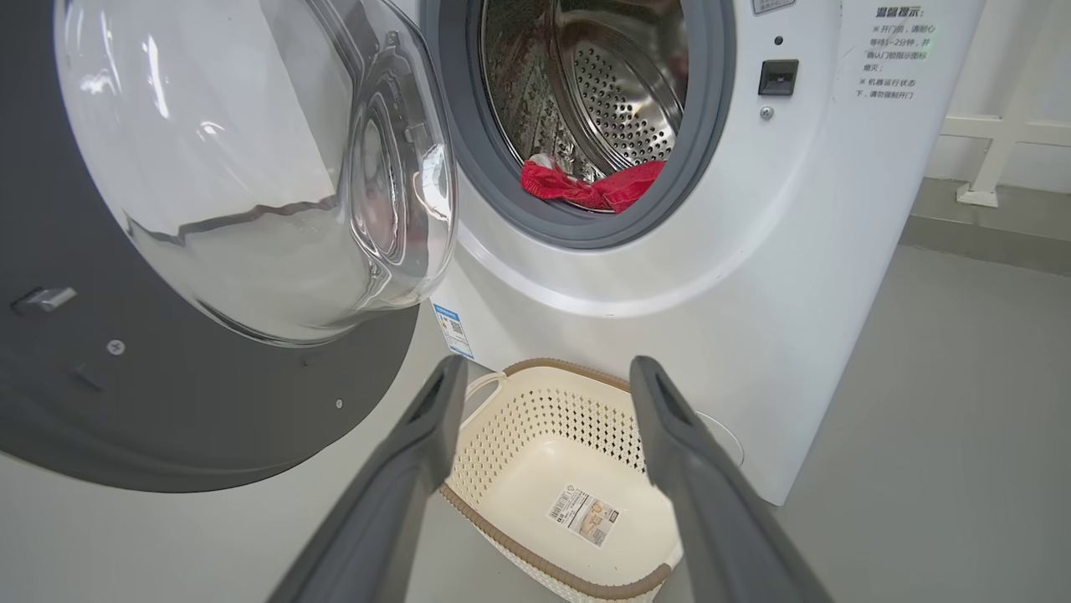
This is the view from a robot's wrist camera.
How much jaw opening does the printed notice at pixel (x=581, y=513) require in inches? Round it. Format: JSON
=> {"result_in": 2}
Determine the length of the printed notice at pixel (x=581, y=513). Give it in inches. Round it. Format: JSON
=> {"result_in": 3}
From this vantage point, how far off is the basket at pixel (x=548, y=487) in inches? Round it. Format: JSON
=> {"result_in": 23}
